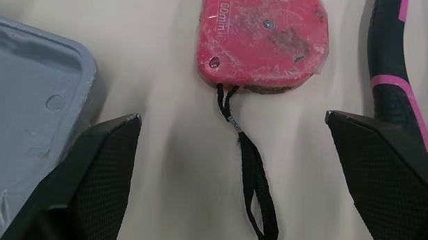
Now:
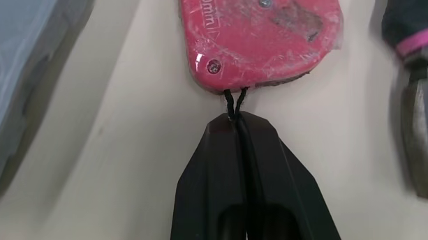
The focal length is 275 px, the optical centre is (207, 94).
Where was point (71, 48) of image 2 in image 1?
hidden
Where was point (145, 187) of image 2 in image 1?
out of view
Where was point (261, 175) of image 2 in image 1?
on the gripper
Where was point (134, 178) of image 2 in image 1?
out of view
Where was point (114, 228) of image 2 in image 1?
out of view
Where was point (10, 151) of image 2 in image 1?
on the gripper
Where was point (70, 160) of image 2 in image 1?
out of view
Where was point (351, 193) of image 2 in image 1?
out of view
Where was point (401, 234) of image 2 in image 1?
out of view
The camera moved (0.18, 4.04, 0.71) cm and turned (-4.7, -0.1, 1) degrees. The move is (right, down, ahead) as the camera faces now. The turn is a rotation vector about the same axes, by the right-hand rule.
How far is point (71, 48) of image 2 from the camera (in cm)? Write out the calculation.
Same point in image 1: hidden, so can't triangulate
Depth ≈ 10.9 cm
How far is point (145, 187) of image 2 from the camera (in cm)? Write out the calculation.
Same point in image 1: out of view, so can't triangulate
Depth ≈ 9.6 cm
